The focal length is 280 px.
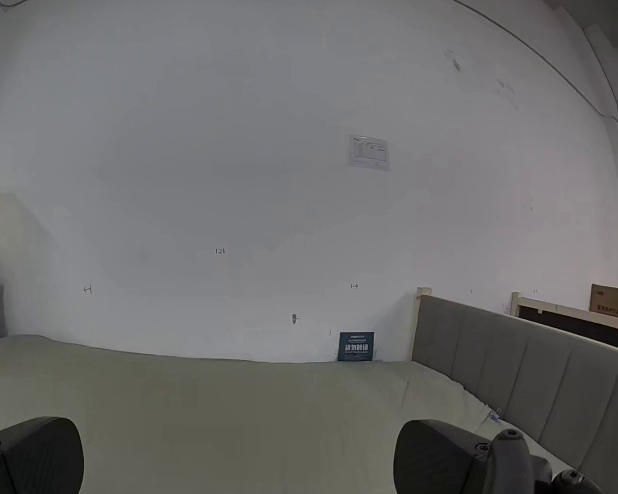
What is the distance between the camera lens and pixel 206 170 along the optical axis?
116.7 cm

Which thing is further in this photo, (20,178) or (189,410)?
(20,178)

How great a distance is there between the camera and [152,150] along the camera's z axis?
1.115 metres

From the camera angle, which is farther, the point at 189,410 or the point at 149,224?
the point at 149,224

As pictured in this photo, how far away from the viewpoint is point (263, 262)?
1.202m

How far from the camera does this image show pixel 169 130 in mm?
1135

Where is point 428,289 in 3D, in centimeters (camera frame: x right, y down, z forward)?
(58.6, 18.9, 129.9)

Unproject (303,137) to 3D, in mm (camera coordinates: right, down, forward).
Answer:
(-9, -511, 1272)

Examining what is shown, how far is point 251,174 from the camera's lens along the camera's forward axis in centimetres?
121.1

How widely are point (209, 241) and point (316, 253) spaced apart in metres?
0.474

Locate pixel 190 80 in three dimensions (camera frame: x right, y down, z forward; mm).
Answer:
(-529, -853, 1165)

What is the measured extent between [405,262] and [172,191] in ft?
3.746

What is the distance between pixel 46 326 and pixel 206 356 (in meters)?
0.886

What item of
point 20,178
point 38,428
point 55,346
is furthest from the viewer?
point 20,178

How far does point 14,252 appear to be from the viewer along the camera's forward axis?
0.905 meters

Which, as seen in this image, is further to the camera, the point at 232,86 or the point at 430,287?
the point at 430,287

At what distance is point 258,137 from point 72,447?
1.313 meters

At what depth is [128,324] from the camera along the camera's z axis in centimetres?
104.8

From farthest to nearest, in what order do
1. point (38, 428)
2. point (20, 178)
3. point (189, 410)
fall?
point (20, 178) > point (189, 410) > point (38, 428)

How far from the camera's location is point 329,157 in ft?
4.247

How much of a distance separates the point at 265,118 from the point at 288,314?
91.0cm

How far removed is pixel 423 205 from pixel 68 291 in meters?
1.821

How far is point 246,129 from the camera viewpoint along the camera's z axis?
1.215m
